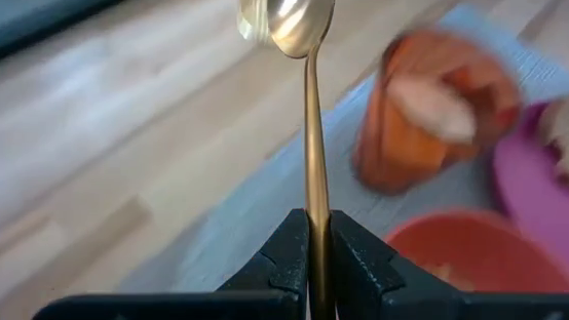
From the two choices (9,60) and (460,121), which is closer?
(460,121)

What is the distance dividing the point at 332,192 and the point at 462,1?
1.081 feet

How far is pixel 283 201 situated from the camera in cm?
27.1

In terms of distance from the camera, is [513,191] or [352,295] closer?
[352,295]

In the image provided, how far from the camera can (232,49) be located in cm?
33.8

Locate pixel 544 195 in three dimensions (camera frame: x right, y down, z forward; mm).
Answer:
(239, 33, 299)

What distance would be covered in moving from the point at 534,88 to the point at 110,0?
1.518 feet

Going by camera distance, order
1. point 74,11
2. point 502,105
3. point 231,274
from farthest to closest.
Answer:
point 74,11 > point 231,274 > point 502,105

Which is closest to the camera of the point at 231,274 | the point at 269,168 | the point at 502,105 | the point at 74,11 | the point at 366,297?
the point at 366,297

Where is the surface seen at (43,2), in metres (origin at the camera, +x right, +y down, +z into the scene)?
(-0.228, -0.149, 0.317)

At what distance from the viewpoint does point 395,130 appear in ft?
0.645

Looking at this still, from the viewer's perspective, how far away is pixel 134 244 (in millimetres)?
242

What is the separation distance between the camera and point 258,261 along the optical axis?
7.0cm

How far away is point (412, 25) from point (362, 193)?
0.761ft

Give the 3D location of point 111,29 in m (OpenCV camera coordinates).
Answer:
(-0.172, -0.130, 0.331)

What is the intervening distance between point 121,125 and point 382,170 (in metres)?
0.218

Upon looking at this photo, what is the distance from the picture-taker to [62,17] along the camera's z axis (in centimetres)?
31.6

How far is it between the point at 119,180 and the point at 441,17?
397 mm

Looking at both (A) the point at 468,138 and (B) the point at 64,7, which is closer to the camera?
(A) the point at 468,138

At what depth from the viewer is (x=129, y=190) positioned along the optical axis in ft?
0.854

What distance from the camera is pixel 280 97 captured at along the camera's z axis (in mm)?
318

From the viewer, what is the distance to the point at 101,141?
0.277m
